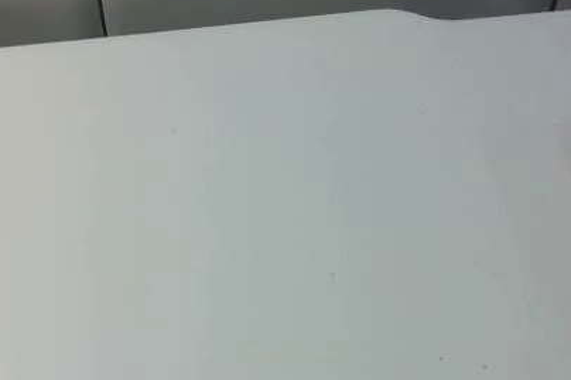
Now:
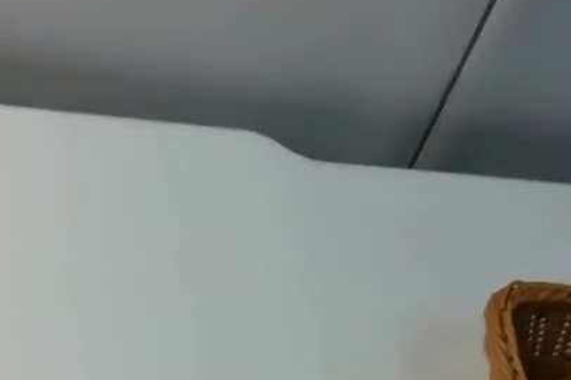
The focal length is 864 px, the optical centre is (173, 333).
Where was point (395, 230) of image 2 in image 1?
[543, 62]
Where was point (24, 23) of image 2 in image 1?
out of view
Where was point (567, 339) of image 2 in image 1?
out of view
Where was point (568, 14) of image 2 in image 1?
out of view
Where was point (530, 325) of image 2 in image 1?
out of view
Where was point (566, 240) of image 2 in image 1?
out of view
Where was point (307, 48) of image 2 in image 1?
out of view
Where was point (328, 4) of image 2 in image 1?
out of view
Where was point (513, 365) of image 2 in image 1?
out of view
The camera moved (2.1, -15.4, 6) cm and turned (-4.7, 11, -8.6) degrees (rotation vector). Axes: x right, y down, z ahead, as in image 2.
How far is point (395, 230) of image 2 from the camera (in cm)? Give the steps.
Same point in image 1: (543, 62)
Lens distortion: small
With the camera's turn undone = (543, 62) rotated by (4.7, -11, 8.6) degrees = (406, 47)
Shift in y = 47 - 230 = -183 px
Pixels from centre = 47 - 333 = -286 px
Depth = (focal length · move down - pixels from centre · move ahead) / shift = (864 · (-15.4) - (-286) · 6) / (-183) = (-13305.6 - (-1716)) / (-183) = -11589.6 / (-183) = 63.3 cm
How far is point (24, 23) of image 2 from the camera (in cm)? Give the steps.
Same point in image 1: out of view, so can't triangulate
Estimated depth ≈ 65.2 cm
